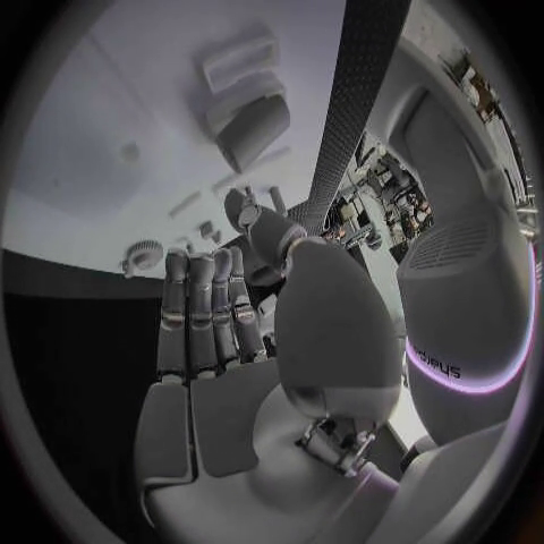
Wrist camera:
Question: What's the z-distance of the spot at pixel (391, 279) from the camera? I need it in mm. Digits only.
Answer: 2504

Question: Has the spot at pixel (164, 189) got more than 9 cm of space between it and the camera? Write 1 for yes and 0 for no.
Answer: 1

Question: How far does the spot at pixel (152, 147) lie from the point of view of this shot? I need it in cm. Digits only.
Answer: 9.3

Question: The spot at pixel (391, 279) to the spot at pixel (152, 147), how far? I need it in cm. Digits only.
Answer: 357.0

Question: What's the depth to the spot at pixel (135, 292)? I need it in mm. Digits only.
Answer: 305

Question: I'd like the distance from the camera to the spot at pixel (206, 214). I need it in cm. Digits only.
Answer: 21.4

